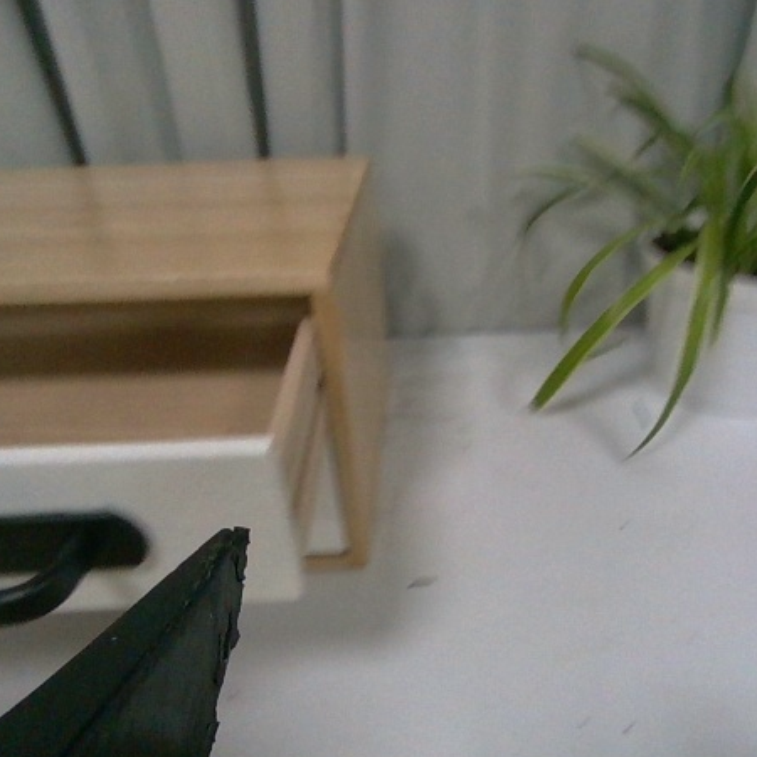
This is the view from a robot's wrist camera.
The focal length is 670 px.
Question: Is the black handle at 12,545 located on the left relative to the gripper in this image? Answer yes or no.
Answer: Yes

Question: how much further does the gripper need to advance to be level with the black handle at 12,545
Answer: 4.2 inches

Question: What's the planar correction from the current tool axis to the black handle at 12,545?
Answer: 6.5 inches to the left, 4.1 inches down

